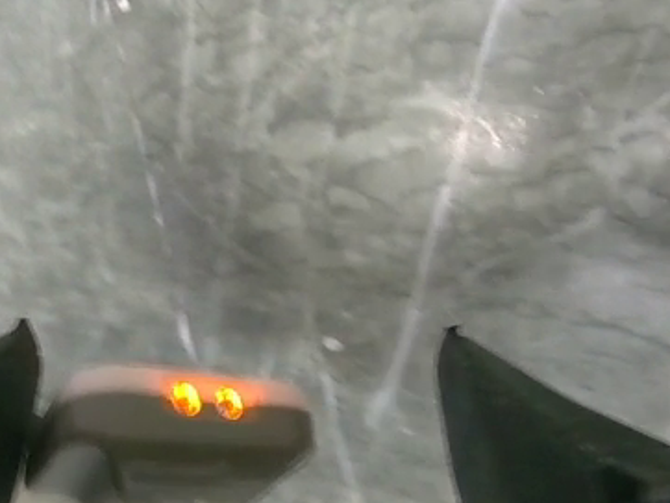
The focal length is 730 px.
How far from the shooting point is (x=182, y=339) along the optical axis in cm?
31.7

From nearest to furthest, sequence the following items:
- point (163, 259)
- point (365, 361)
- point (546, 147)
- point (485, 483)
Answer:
point (485, 483) → point (546, 147) → point (365, 361) → point (163, 259)

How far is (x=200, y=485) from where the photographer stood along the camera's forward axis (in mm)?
124

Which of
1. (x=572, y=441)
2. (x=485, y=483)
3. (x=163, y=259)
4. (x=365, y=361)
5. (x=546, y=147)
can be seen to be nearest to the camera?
(x=572, y=441)

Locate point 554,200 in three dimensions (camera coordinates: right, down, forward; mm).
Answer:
(53, -12, 183)

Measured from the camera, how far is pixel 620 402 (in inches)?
7.58

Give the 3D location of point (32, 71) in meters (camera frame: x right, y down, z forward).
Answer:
(-0.134, -0.080, 0.312)

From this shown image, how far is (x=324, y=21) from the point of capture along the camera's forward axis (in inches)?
8.04

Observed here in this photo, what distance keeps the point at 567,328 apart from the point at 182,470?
0.376 feet

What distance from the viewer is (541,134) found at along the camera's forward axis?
0.178 m

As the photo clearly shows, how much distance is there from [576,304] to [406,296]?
0.053m

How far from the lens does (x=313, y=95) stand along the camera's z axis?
0.217 m

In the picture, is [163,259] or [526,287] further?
[163,259]

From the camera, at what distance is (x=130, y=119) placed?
0.916 ft

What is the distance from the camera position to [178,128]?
26.2cm

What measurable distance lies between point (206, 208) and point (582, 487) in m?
0.205

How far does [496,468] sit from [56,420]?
70 millimetres

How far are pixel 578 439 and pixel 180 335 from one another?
245 millimetres

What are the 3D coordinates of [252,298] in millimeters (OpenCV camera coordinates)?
(-31, 18, 274)

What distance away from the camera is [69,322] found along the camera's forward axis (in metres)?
0.389

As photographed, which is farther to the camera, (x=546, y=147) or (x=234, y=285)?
(x=234, y=285)

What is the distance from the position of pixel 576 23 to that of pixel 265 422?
4.26 inches

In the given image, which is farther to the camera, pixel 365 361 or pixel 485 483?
pixel 365 361
